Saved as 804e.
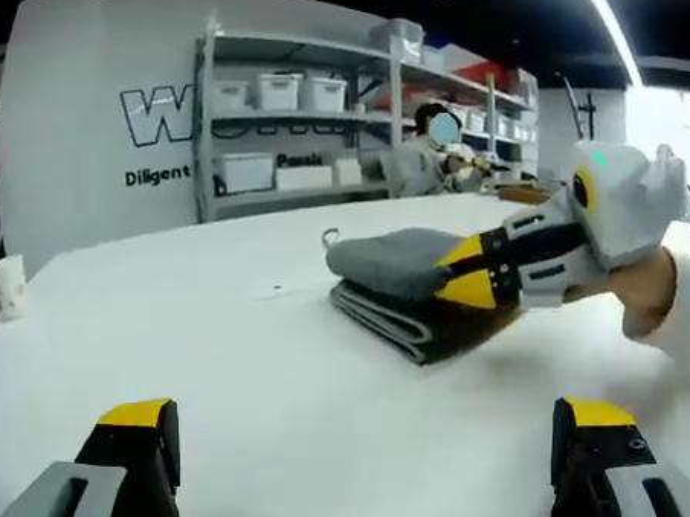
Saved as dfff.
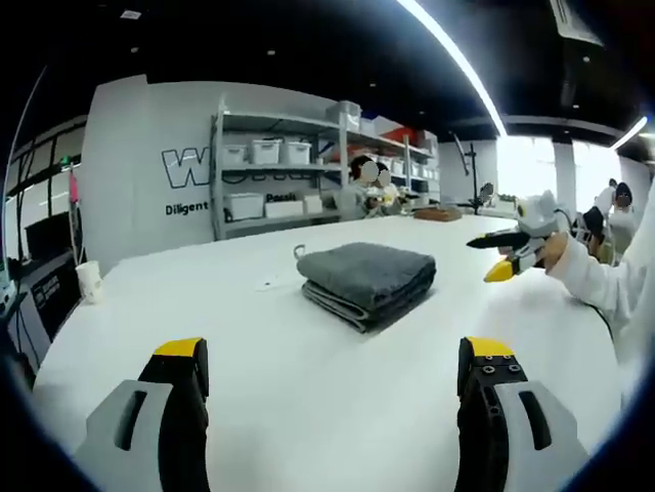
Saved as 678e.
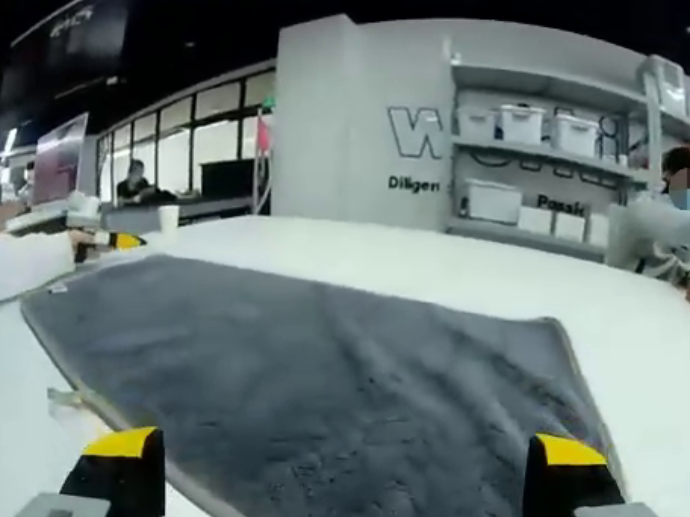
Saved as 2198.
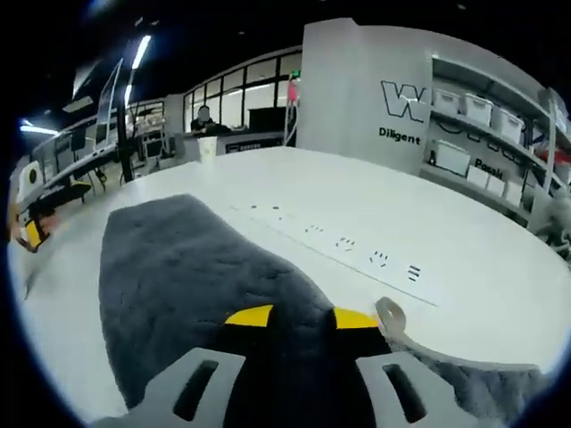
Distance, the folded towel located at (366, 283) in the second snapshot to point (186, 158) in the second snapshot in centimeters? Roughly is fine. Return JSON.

{"estimate_cm": 260}

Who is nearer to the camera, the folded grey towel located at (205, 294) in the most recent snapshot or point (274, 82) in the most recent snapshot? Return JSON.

{"estimate": "folded grey towel located at (205, 294) in the most recent snapshot"}

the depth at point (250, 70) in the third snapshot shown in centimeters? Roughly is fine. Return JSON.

{"estimate_cm": 363}

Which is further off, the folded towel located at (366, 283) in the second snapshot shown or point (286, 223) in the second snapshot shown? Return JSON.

{"estimate": "point (286, 223) in the second snapshot shown"}

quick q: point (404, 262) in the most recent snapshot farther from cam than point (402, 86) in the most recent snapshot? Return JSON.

{"estimate": false}

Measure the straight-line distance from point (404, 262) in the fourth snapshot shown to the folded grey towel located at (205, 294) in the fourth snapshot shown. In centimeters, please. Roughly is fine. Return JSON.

{"estimate_cm": 20}

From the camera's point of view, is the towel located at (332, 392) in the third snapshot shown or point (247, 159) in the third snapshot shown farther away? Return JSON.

{"estimate": "point (247, 159) in the third snapshot shown"}

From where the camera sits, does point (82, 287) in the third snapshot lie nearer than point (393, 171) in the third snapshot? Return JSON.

{"estimate": true}

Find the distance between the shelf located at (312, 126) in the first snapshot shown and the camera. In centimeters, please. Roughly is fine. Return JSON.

{"estimate_cm": 276}

